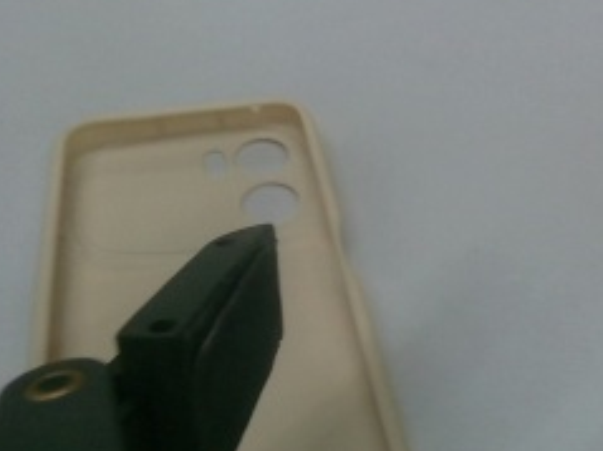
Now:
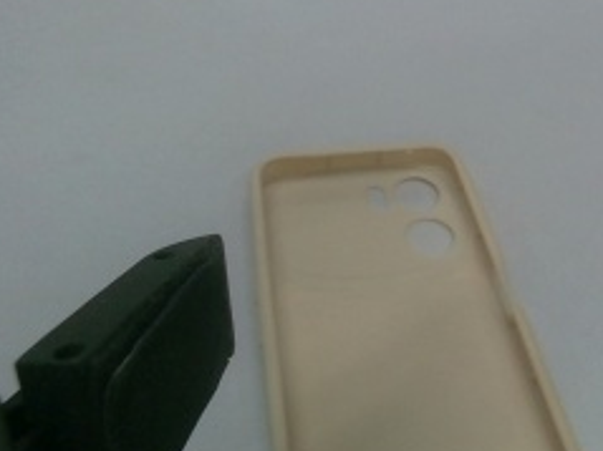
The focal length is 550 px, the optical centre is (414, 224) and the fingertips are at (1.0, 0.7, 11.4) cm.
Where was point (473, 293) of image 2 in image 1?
[311, 263]
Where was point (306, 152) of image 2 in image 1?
[126, 115]
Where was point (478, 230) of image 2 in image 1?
[319, 190]
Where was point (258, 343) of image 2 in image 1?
[35, 333]
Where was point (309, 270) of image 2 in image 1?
[115, 247]
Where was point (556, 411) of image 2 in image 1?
[386, 392]
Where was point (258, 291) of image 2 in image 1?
[45, 273]
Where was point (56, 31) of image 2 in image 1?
out of view
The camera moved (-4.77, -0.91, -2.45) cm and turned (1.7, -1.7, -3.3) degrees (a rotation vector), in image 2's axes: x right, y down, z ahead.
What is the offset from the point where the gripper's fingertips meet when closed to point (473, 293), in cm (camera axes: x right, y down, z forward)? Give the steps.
Same point in image 1: (311, 263)
Lens distortion: small
Corrected for the turn = (311, 263) rotated by (-1.7, 1.7, 3.3) degrees = (325, 274)
Parallax in x = 325 - 473 = -148 px
Pixels from centre = 325 - 414 = -89 px
Depth = (focal length * move right - pixels from centre * move ahead) / parallax = (550 * (-4.77) - (-89) * (-2.45)) / (-148) = (-2623.5 - 218.05) / (-148) = -2841.55 / (-148) = 19.2 cm
Right of the camera = (x - centre x) * depth / focal length = (473 - 414) * 19.2 / 550 = 2.1 cm
Down from the camera = (y - centre y) * depth / focal length = (293 - 224) * 19.2 / 550 = 2.4 cm
Offset = (right, down, depth) - fingertips = (2.1, 2.4, 19.2) - (1.0, 0.7, 11.4) = (1.1, 1.7, 7.8) cm
If I closed now, would that point be between the fingertips? no
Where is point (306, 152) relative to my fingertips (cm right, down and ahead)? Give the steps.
Same point in image 1: (126, 115)
Lens distortion: small
Corrected for the turn = (126, 115) rotated by (-1.7, 1.7, 3.3) degrees = (154, 118)
Parallax in x = 154 - 306 = -152 px
Pixels from centre = 154 - 414 = -260 px
Depth = (focal length * move right - pixels from centre * move ahead) / parallax = (550 * (-4.77) - (-260) * (-2.45)) / (-152) = (-2623.5 - 637) / (-152) = -3260.5 / (-152) = 21.5 cm
Right of the camera = (x - centre x) * depth / focal length = (306 - 414) * 21.5 / 550 = -4.2 cm
Down from the camera = (y - centre y) * depth / focal length = (152 - 224) * 21.5 / 550 = -2.8 cm
Offset = (right, down, depth) - fingertips = (-4.2, -2.8, 21.5) - (1.0, 0.7, 11.4) = (-5.2, -3.5, 10.1) cm
If I closed now, would that point be between the fingertips? no
